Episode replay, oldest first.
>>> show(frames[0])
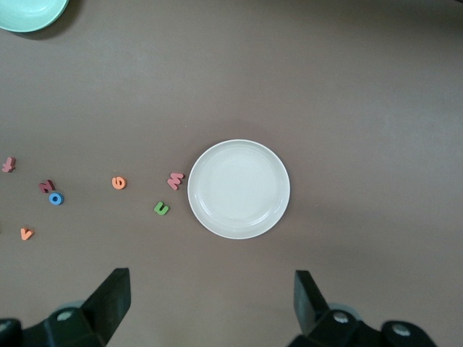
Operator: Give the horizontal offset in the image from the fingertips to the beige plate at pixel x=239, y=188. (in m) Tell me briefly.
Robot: 0.026 metres to the right, more or less.
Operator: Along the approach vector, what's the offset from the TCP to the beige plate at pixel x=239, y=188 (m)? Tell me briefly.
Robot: About 0.399 metres, forward only.
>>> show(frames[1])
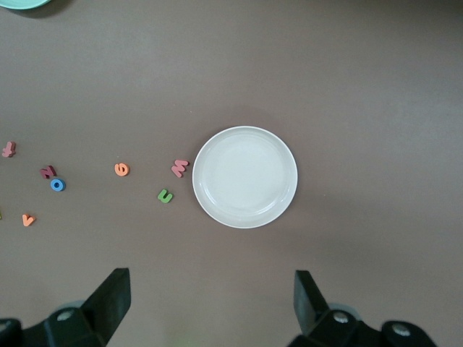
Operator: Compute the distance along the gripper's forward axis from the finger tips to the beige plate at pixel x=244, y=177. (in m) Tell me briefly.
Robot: The beige plate at pixel x=244, y=177 is 0.387 metres ahead.
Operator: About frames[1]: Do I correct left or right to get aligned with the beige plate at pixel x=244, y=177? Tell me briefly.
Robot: Going by the photo, right.
